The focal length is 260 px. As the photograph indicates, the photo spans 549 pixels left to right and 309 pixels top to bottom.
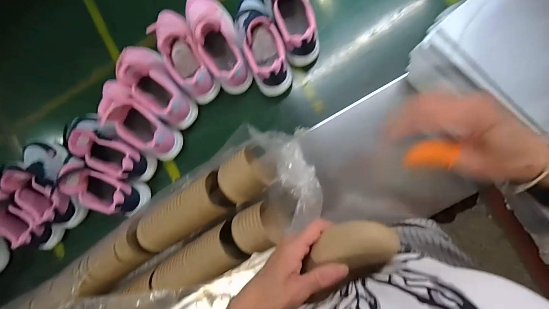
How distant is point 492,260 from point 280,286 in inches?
49.39

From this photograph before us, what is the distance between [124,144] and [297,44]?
0.414m

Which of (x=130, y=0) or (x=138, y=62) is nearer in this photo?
(x=138, y=62)

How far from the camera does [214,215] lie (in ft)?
1.480

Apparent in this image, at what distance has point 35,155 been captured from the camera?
0.595 metres

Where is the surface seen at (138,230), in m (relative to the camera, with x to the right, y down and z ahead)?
(-0.226, 0.127, 0.437)

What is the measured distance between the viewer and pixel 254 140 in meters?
0.466

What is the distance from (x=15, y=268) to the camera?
64.9 cm

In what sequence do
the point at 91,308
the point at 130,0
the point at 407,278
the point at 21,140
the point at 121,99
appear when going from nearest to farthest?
the point at 407,278
the point at 91,308
the point at 121,99
the point at 21,140
the point at 130,0

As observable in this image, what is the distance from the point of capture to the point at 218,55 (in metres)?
0.585

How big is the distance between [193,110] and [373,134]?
398mm

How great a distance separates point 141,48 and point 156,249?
433 millimetres

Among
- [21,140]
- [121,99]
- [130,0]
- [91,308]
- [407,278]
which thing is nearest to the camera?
[407,278]

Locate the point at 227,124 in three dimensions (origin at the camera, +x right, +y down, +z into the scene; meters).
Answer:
(-0.110, -0.071, 0.616)

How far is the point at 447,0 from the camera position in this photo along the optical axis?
568mm

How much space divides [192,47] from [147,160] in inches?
10.41

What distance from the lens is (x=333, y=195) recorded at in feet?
1.838

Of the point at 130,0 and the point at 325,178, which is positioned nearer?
the point at 325,178

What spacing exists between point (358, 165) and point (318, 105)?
0.520ft

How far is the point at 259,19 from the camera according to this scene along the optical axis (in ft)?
1.630

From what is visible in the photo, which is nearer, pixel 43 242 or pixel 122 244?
pixel 122 244

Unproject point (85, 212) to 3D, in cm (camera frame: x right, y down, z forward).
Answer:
(-43.9, 13.5, 61.1)

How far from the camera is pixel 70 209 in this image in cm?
58.1
